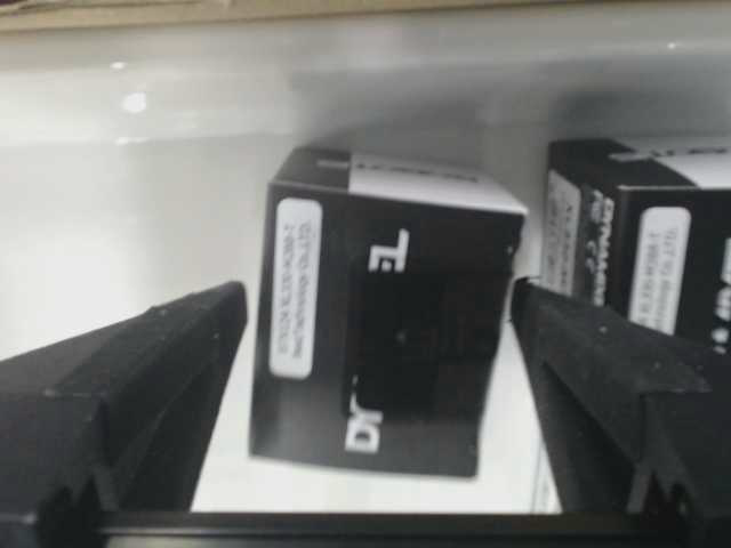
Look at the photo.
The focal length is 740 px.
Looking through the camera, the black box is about 5.5 inches away.
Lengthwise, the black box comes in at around 2.5 inches.
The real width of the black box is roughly 1.8 inches.
